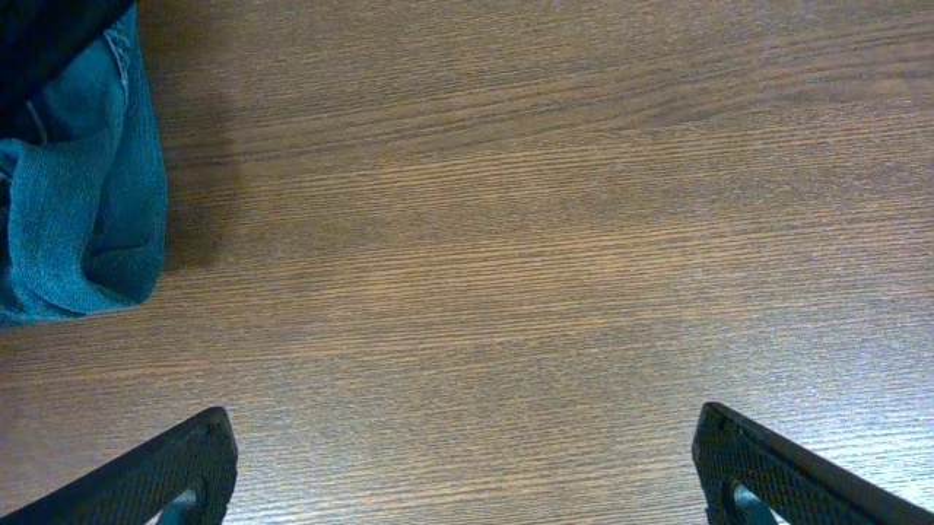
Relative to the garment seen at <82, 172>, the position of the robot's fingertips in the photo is lower.
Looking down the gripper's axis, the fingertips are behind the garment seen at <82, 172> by 13 centimetres.
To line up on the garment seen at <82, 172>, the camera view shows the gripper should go up.
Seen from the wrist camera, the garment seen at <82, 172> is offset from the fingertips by 16 centimetres to the left.
